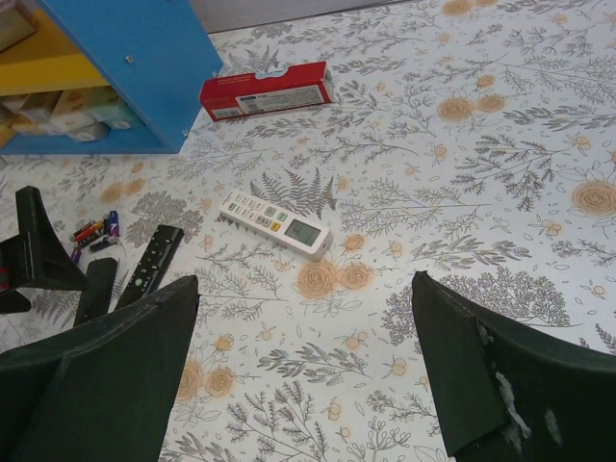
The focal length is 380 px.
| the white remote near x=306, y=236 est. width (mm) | 34 |
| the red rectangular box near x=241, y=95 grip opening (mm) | 51 |
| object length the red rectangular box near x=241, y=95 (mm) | 188 |
